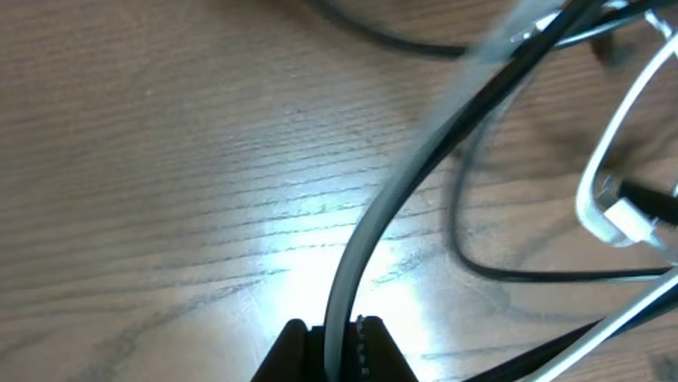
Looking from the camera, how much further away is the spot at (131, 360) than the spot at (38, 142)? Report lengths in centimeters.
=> Something like 3.8 cm.
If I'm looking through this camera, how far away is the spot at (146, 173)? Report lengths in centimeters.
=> Somewhere near 20.1 cm.
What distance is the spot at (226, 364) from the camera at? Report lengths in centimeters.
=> The spot at (226, 364) sits about 23.7 cm away.
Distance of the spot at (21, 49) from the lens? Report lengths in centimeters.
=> Depth: 18.0 cm.
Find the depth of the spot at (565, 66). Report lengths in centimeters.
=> The camera is 20.5 cm from the spot at (565, 66).
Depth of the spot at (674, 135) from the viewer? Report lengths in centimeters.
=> 22.1 cm or so.
